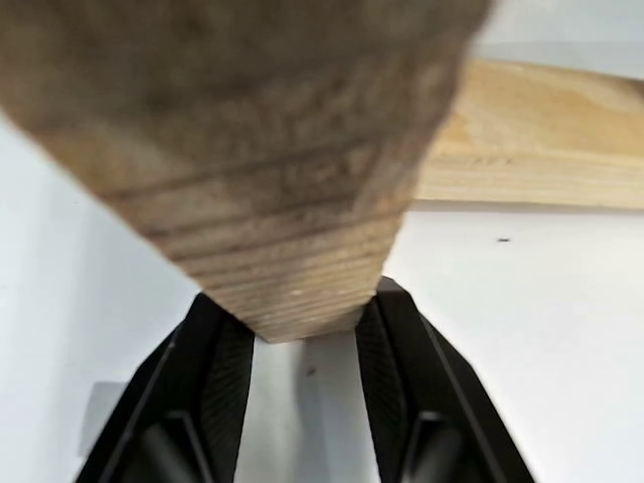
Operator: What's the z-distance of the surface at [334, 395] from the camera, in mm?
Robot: roughly 87 millimetres
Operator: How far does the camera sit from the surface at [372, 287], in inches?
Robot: roughly 2.6 inches
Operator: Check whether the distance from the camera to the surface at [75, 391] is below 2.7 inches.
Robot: no
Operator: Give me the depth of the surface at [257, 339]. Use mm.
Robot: roughly 92 millimetres
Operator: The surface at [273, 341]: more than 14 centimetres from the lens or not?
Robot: no
